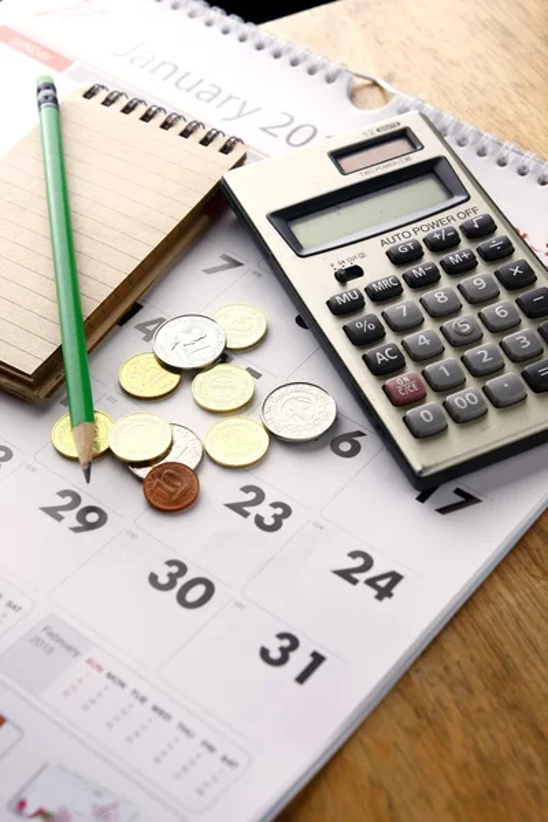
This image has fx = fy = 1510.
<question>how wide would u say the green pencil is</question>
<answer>0.7 cm</answer>
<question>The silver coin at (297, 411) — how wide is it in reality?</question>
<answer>2.4 cm</answer>
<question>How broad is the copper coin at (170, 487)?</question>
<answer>1.7 cm</answer>
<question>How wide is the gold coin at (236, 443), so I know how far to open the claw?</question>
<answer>2.0 cm</answer>
